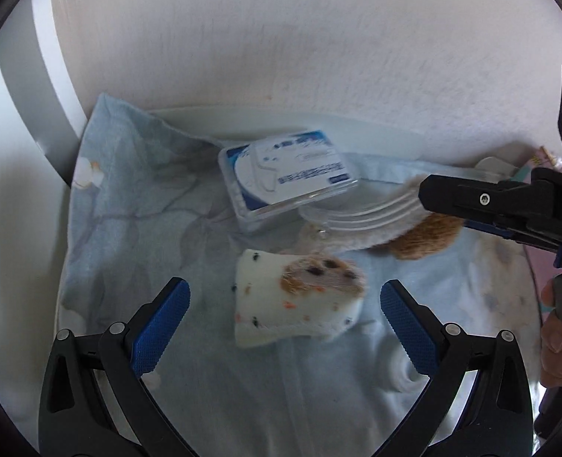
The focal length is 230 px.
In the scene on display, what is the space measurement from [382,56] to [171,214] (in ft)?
0.66

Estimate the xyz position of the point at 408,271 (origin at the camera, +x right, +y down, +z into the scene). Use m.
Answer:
(0.102, 0.035, 0.160)

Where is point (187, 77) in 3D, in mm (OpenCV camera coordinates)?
(-73, -118, 139)

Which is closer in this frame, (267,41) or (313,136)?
(267,41)

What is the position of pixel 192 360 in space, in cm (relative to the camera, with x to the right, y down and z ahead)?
(-5.6, 8.3, 11.9)

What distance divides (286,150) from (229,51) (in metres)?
0.09

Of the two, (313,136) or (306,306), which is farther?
(313,136)

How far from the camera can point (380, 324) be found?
14.3 cm

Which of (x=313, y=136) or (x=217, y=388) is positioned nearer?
(x=217, y=388)

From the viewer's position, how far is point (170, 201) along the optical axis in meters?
0.16

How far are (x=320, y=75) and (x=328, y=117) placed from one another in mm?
42

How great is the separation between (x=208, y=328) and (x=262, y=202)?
8.8 cm

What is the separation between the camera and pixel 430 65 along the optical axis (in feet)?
0.40

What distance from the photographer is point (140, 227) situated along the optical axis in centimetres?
15.1

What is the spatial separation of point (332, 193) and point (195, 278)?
4.33 inches

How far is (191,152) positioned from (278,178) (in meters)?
0.09

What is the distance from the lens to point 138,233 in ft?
0.49

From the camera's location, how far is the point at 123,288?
128 mm

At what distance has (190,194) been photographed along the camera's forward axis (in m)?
0.17

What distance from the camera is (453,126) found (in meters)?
0.17

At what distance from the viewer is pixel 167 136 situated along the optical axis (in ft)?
0.54
